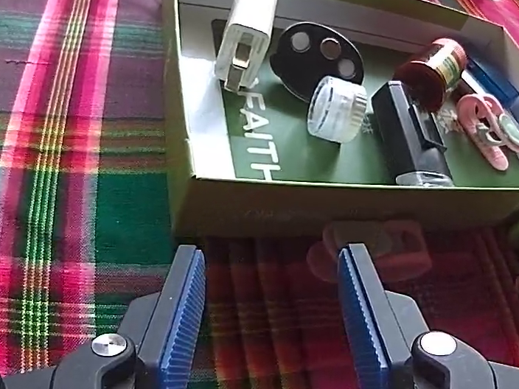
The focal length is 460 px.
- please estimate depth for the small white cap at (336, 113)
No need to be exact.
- 19 cm
